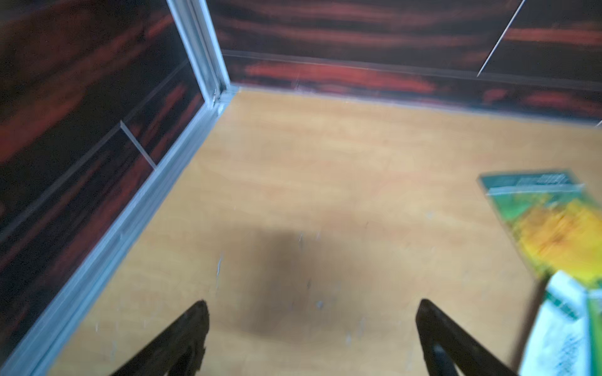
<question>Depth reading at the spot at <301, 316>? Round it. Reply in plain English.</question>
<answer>The z-distance from the camera to the spot at <301, 316> is 7 inches.</answer>
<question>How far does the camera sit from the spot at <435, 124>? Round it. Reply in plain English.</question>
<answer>The distance from the camera to the spot at <435, 124> is 13 inches.</answer>
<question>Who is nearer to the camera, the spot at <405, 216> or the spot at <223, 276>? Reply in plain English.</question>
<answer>Weighing the spot at <405, 216> against the spot at <223, 276> for camera distance, the nearer is the spot at <223, 276>.</answer>
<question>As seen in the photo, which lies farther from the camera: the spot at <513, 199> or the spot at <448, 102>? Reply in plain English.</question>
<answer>In terms of distance to the camera, between the spot at <513, 199> and the spot at <448, 102> the larger belongs to the spot at <448, 102>.</answer>
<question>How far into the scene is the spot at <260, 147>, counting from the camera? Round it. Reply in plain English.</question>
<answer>The spot at <260, 147> has a depth from the camera of 12 inches.</answer>
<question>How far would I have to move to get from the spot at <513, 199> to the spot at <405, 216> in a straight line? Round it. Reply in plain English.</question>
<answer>Going straight from the spot at <513, 199> to the spot at <405, 216> covers 5 inches.</answer>
